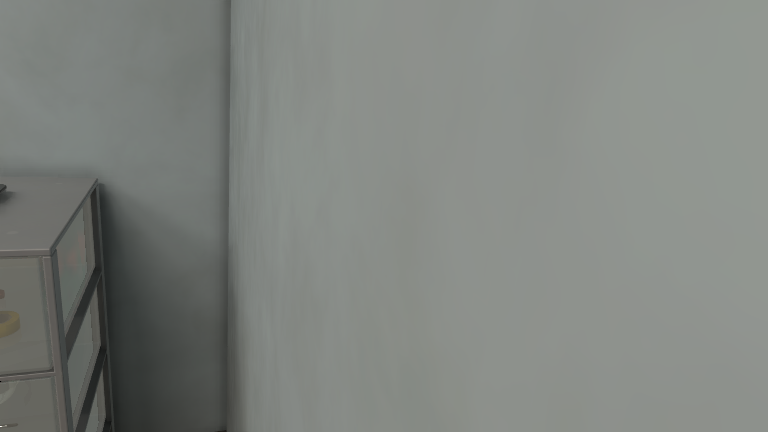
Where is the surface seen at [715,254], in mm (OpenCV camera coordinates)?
(54, 6, 85)

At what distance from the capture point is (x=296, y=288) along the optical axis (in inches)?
16.99

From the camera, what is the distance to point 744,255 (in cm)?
8.0

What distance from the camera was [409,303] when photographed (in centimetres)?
20.6

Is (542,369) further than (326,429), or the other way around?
(326,429)

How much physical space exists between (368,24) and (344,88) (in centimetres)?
4.8

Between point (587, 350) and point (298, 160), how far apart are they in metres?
0.33

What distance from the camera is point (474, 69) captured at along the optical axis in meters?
0.16

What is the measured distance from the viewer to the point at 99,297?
1150 mm

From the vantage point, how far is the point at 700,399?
0.09 metres

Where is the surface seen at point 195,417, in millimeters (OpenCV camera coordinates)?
(-502, 537, 1376)

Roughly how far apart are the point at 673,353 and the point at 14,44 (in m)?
1.24

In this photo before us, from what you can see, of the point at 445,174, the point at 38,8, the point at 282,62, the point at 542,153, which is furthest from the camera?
the point at 38,8

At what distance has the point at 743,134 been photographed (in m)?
0.08

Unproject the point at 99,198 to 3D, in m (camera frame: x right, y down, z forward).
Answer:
(-0.624, -0.038, 1.134)

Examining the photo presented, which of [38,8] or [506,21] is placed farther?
[38,8]

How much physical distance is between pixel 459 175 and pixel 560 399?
0.07 metres

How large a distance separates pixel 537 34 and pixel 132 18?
1.13m

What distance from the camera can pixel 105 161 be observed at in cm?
111.6

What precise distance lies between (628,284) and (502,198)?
0.05 metres

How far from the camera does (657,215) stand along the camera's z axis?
0.10 meters

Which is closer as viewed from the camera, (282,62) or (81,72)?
(282,62)

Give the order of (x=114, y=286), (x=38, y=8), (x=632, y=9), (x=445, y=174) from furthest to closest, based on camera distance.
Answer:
(x=114, y=286) → (x=38, y=8) → (x=445, y=174) → (x=632, y=9)
